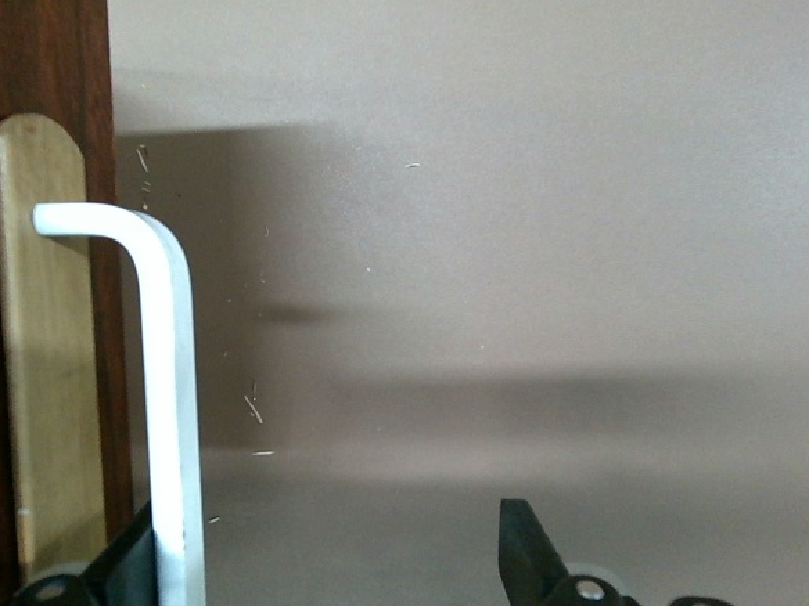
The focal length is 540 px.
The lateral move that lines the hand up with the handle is 0.04 m left.
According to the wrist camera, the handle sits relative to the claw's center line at 0.08 m up.
